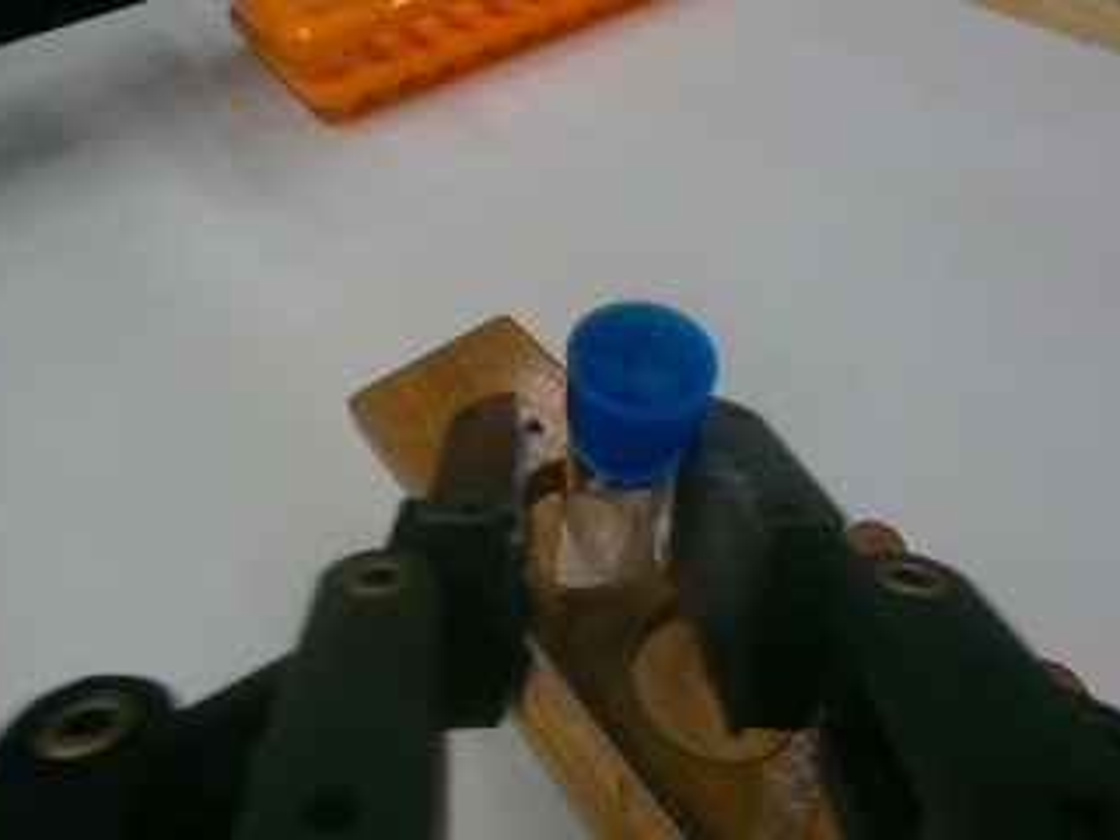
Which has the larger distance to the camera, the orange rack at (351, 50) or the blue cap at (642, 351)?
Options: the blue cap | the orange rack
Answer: the orange rack
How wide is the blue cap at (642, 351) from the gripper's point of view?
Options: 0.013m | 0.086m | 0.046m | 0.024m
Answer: 0.013m
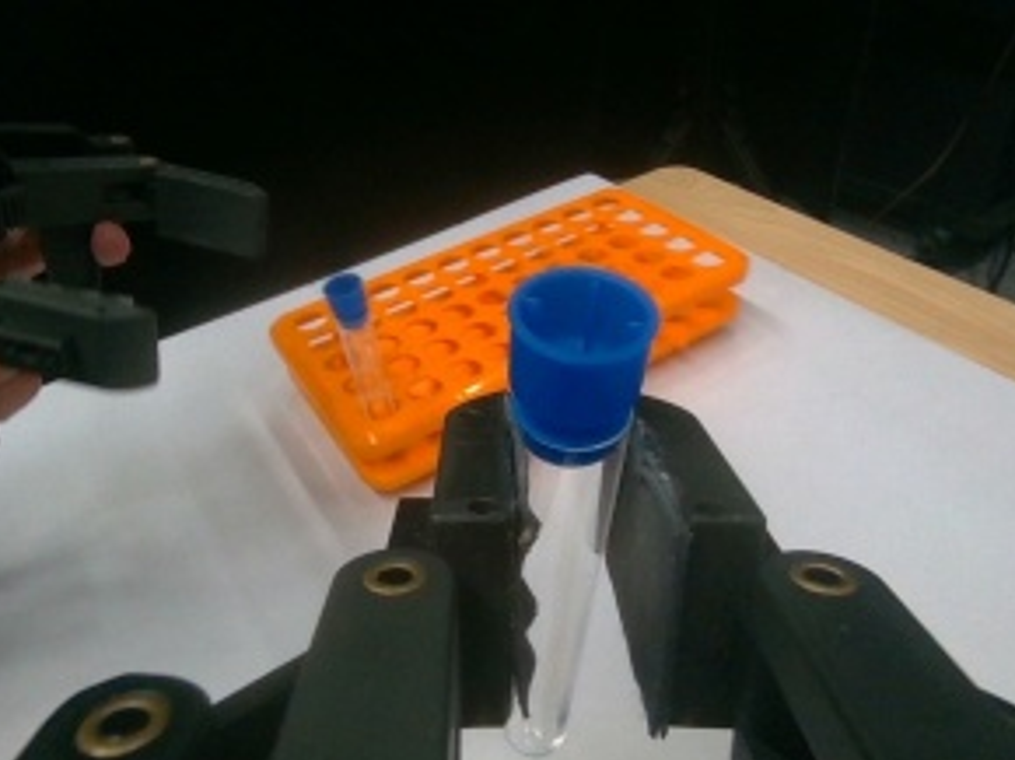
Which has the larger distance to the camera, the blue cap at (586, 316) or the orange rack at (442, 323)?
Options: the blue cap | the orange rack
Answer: the orange rack
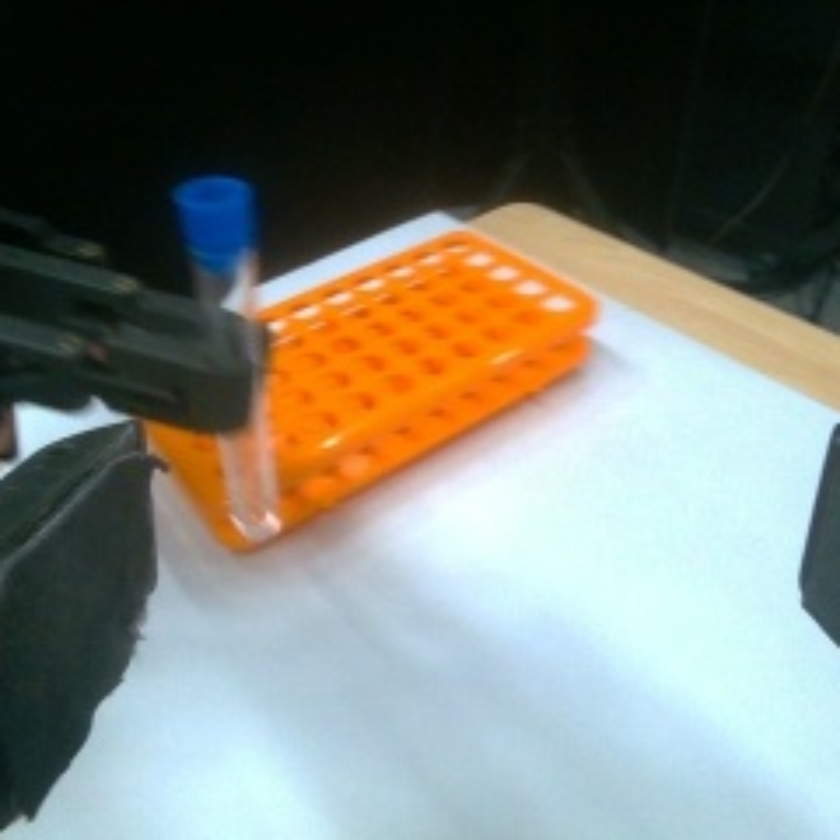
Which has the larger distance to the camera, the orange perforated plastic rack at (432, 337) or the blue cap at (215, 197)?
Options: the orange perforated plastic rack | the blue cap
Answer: the orange perforated plastic rack
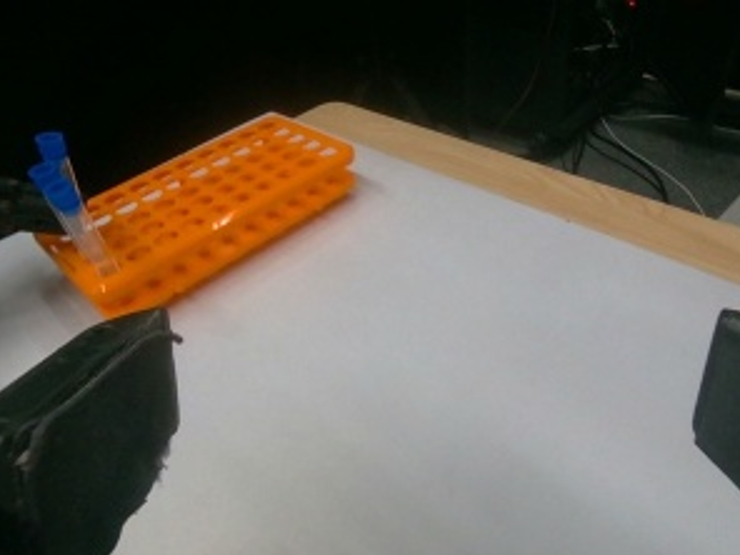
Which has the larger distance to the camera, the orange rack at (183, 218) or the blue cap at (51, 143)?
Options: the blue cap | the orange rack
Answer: the orange rack
